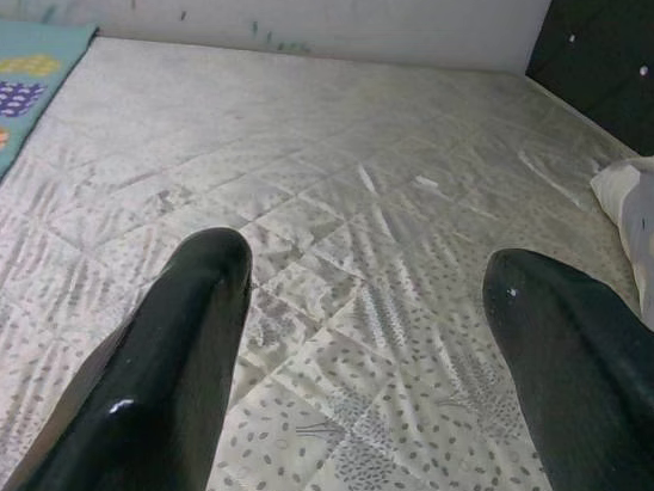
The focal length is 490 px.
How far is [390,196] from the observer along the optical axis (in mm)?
802

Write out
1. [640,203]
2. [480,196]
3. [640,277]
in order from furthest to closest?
1. [480,196]
2. [640,203]
3. [640,277]

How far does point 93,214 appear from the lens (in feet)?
2.171

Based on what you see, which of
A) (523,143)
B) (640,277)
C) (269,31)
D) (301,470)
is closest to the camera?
(301,470)

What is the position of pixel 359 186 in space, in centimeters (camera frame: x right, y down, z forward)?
(5.5, -9.8, 81.3)

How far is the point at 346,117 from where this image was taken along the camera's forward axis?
1.036m

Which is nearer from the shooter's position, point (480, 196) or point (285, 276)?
point (285, 276)

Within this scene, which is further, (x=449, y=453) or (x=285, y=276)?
(x=285, y=276)

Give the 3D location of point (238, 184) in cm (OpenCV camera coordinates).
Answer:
(-14.0, -9.6, 76.7)

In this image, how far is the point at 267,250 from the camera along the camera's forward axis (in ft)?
2.140

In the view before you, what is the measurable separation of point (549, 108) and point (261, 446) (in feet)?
3.931

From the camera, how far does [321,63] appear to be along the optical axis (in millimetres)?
1293

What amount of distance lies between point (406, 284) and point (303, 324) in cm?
15.6

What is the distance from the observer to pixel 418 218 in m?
0.765

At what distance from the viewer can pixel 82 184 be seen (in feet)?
2.329

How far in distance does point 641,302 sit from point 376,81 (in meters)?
0.853

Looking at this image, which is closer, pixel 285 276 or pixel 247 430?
pixel 247 430

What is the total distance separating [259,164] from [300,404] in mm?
464

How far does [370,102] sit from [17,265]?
31.80 inches

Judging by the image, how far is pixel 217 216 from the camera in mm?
695

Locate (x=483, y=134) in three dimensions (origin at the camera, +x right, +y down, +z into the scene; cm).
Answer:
(35.3, -24.9, 107.7)

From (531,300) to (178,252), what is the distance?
0.065m

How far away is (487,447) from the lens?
0.466 m
